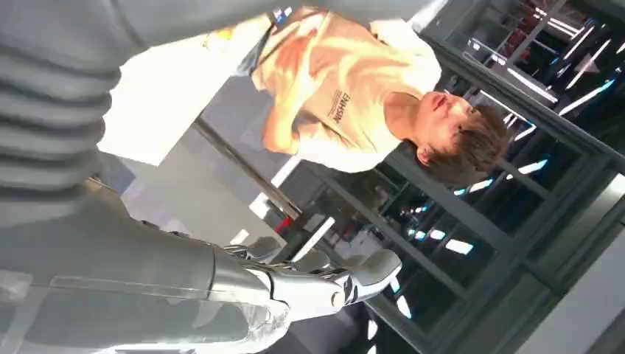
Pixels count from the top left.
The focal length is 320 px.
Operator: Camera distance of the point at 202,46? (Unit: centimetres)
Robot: 53.3 centimetres
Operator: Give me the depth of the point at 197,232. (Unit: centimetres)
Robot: 104.5 centimetres
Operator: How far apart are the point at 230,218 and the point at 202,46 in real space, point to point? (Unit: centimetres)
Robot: 63.6 centimetres
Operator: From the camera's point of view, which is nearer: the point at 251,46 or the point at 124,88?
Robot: the point at 124,88
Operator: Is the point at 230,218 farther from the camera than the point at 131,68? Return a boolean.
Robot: true
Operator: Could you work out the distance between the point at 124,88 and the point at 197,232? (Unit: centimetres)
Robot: 65.6 centimetres
